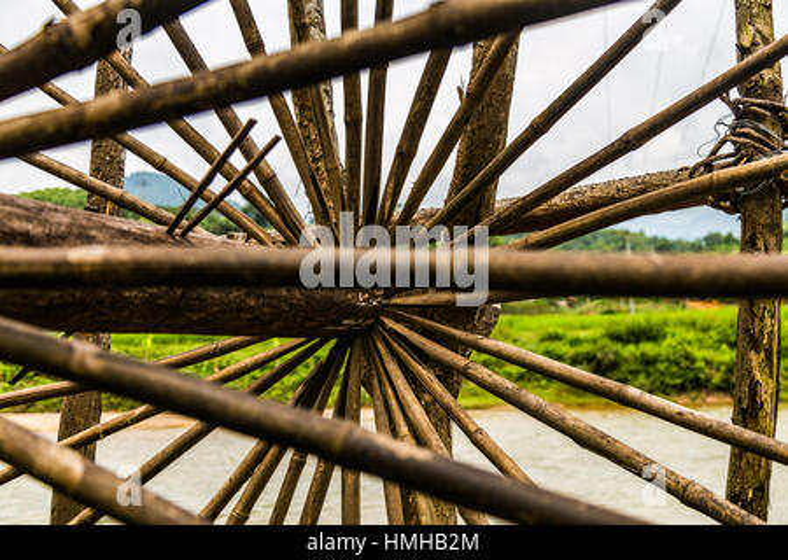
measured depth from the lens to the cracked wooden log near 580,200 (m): 4.32
